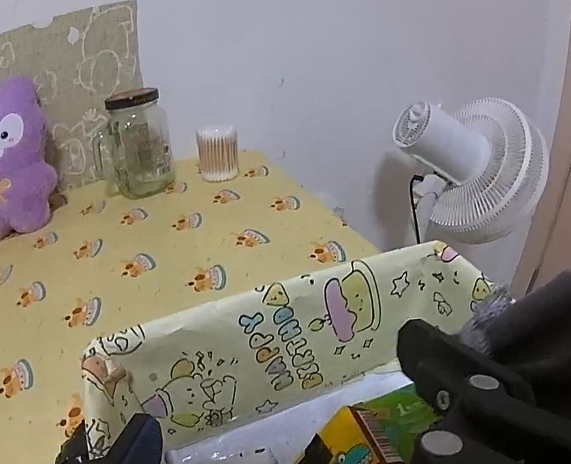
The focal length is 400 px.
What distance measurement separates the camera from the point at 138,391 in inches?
6.54

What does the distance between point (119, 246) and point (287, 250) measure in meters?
0.185

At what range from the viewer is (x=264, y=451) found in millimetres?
178

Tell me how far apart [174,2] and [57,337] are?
0.496 meters

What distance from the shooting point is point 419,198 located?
69.3 centimetres

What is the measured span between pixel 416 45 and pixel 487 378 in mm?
790

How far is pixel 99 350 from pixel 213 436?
3.49 inches

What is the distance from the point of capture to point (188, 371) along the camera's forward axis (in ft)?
0.570

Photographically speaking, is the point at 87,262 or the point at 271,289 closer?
the point at 271,289

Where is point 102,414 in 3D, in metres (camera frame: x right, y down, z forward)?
(-0.067, 0.063, 0.123)

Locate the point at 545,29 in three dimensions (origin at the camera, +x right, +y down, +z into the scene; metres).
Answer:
(0.667, -0.580, 0.807)

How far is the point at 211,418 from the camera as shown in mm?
190

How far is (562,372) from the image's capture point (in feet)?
0.274

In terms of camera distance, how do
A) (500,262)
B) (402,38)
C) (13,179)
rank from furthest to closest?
(500,262) → (402,38) → (13,179)

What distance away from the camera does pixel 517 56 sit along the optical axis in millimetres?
817

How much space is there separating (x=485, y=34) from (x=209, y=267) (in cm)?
81.3

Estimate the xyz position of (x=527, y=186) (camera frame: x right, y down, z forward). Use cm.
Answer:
(38.9, -9.2, 56.9)

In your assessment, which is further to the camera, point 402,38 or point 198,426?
point 402,38

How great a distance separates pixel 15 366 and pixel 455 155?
2.193ft

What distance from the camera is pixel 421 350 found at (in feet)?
0.359

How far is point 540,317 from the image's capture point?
96mm

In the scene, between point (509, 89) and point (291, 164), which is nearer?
point (291, 164)

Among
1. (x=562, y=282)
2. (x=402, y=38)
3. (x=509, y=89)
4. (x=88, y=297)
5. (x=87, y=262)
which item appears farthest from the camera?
(x=509, y=89)
